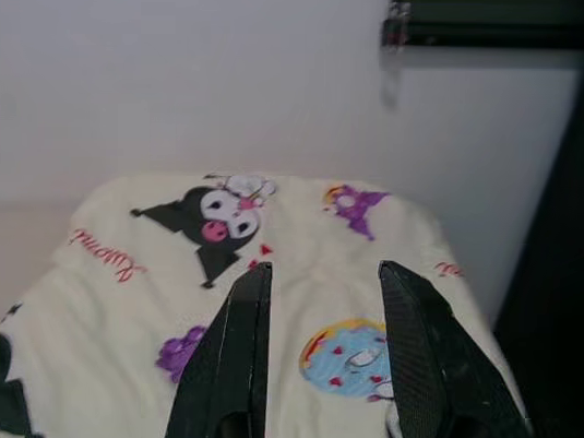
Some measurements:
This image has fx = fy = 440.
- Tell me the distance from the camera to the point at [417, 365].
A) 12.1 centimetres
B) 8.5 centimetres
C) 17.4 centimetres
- B
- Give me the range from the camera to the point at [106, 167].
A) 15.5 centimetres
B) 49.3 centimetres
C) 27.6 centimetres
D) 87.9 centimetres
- D
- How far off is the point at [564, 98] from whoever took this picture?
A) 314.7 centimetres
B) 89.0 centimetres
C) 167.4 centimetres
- B
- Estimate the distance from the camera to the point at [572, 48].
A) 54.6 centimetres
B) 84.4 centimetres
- B
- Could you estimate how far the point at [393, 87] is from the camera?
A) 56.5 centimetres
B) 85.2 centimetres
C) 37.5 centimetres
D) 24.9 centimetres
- B
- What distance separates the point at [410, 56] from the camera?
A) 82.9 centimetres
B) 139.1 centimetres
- A
